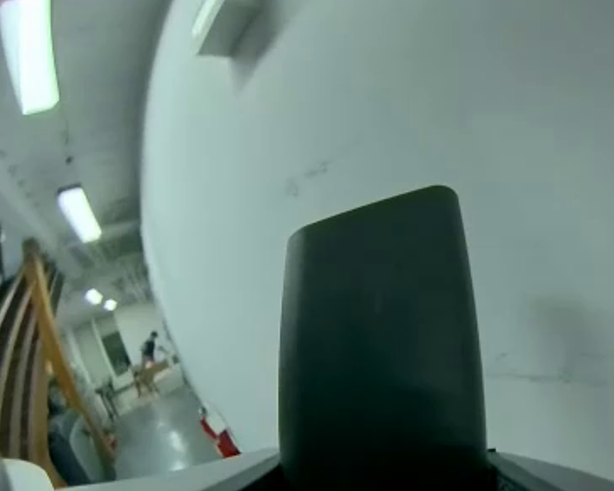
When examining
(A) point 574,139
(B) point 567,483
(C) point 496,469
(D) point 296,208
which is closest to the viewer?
(B) point 567,483

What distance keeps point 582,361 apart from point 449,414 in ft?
0.26

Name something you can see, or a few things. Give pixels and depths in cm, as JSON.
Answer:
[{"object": "wide flat nozzle", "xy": [380, 424], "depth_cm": 6.1}]

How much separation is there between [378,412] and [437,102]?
14.4cm

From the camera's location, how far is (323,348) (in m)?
0.08

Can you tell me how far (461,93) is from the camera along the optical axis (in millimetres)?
107

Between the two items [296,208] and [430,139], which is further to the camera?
[296,208]

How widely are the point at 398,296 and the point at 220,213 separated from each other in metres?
0.36

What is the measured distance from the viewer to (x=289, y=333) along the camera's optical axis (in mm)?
88

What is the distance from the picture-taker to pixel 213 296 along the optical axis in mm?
501

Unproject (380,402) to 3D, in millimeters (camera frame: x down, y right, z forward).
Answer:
(46, 20, 63)

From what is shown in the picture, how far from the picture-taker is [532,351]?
0.267 feet

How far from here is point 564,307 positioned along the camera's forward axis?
7.0 cm

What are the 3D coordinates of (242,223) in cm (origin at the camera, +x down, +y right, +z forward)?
(-2.7, -7.9, 33.0)

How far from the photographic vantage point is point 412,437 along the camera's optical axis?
0.183 ft

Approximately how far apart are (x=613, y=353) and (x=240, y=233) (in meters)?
0.36

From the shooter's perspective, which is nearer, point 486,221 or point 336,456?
point 336,456

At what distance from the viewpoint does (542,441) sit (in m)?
0.07
